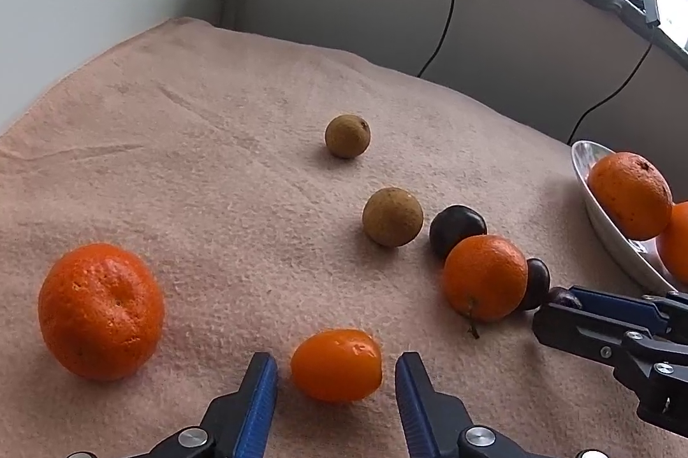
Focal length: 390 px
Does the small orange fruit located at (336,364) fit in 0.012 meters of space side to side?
nope
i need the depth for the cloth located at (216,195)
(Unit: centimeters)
roughly 16.9 centimeters
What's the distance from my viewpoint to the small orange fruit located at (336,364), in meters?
roughly 0.112 meters
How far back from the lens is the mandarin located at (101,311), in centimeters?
roughly 9.0 centimeters
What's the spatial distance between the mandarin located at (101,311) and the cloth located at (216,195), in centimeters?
roughly 9.1 centimeters
